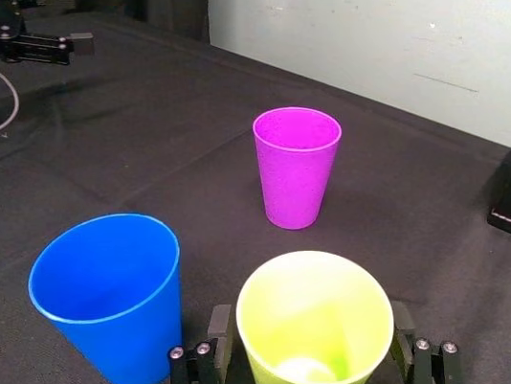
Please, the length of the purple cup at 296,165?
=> 9.7 cm
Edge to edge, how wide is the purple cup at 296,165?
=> 5.4 cm
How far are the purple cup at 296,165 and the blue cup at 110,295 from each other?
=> 13.9 cm
